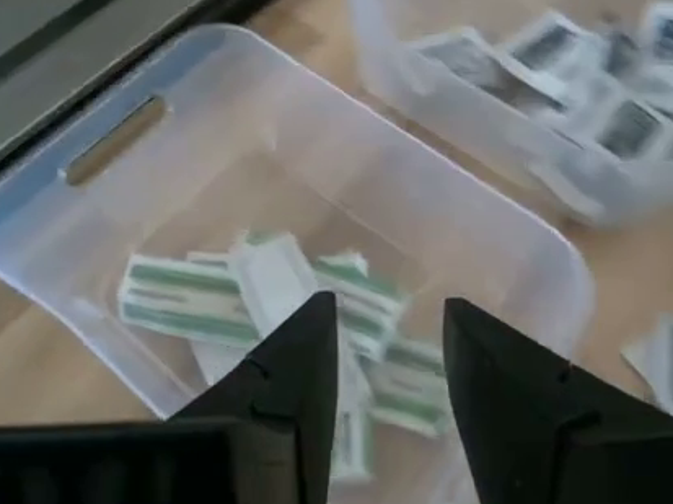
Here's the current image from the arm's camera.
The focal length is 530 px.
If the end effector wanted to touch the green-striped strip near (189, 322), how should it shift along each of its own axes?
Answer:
Left 0.084m, down 0.069m, forward 0.117m
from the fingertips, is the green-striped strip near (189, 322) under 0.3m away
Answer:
Yes
